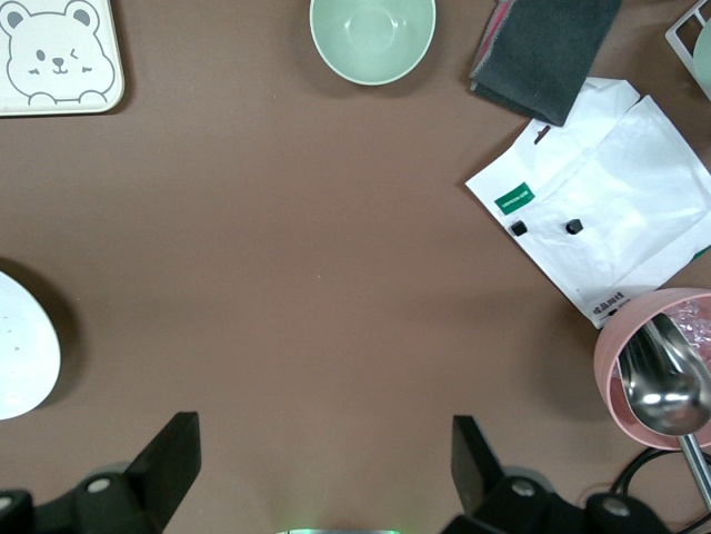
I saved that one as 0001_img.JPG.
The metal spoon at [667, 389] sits 20 inches from the camera.
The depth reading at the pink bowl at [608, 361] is 19 inches.
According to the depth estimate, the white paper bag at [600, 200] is 20 inches from the camera.
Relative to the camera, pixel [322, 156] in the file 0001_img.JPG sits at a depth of 19 inches.
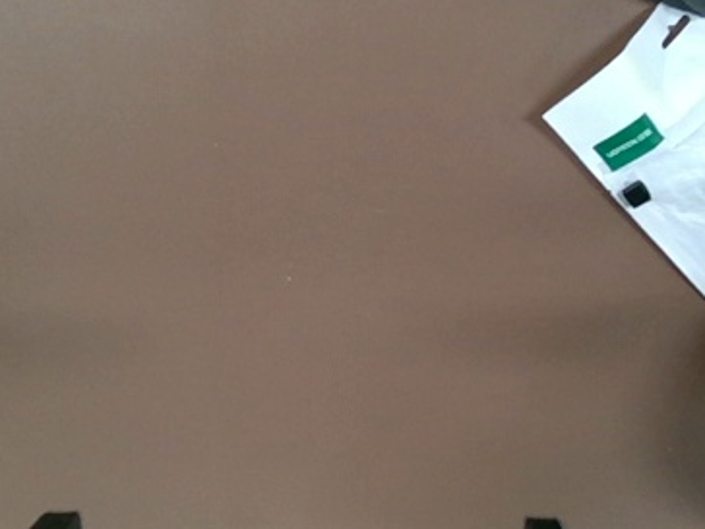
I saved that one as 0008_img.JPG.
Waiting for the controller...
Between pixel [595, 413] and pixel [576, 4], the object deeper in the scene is pixel [595, 413].
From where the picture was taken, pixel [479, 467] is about 23 inches away.
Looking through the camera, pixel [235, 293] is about 21 inches away.
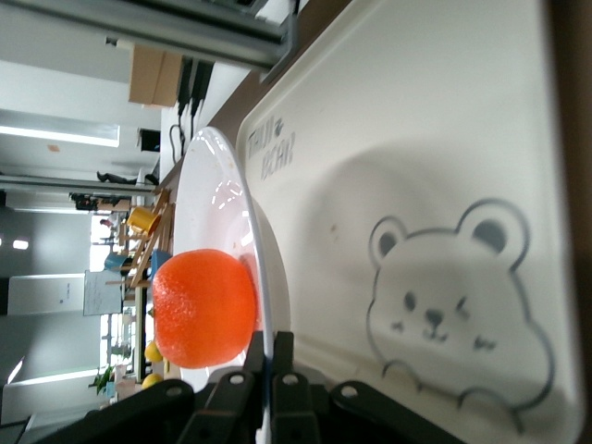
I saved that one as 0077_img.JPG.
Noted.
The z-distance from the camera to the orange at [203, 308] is 7 inches.
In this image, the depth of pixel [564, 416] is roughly 5 inches.
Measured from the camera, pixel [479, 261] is 7 inches away.
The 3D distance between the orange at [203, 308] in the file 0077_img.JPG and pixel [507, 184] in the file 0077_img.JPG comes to 6 inches.
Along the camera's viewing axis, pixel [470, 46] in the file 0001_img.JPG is 18 inches out.
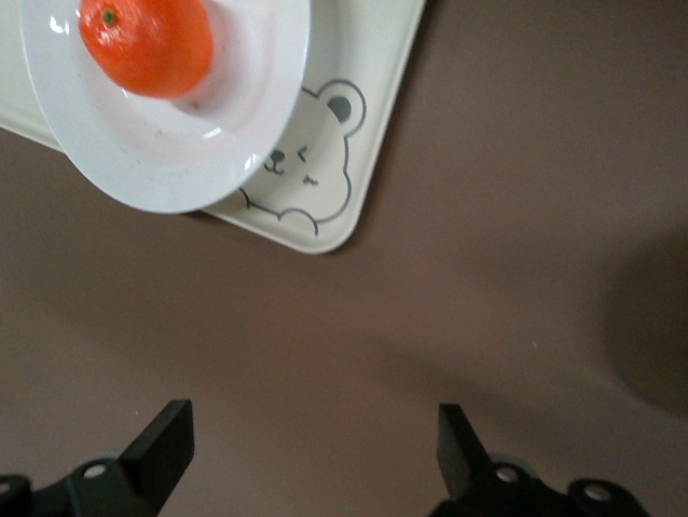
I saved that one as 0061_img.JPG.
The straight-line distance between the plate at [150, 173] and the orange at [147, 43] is 4 inches.
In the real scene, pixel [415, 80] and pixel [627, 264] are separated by 6 inches, point to point.
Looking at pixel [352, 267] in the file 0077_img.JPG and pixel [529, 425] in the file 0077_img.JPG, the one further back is pixel [352, 267] in the file 0077_img.JPG.
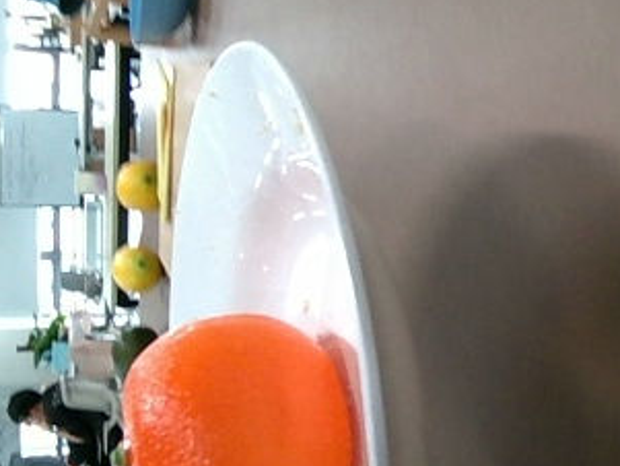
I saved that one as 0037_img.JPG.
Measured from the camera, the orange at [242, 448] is 8 inches away.
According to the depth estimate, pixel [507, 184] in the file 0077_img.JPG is 6 inches from the camera.
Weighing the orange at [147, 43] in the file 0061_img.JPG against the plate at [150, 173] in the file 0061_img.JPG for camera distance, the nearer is the orange.
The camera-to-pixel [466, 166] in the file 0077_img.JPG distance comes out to 7 inches.
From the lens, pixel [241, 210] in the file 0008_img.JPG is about 21 inches away.
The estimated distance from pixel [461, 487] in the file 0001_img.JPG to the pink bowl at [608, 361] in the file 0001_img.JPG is 17 inches.
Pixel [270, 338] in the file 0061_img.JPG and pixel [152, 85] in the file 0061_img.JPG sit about 8 inches from each other.
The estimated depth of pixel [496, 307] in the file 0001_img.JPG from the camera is 22 inches.
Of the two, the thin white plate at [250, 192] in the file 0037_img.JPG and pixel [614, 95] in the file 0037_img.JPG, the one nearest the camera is pixel [614, 95] in the file 0037_img.JPG.
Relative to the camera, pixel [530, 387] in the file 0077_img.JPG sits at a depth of 6 inches.
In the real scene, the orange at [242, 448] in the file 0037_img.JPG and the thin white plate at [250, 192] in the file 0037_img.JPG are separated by 4 inches, point to point.
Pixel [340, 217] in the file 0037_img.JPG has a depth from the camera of 6 inches.
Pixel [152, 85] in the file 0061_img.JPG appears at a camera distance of 10 inches.
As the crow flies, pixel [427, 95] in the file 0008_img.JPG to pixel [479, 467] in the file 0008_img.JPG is 11 inches.
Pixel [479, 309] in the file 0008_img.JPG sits 21 inches from the camera.
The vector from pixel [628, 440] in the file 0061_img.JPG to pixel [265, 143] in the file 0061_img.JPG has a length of 11 inches.
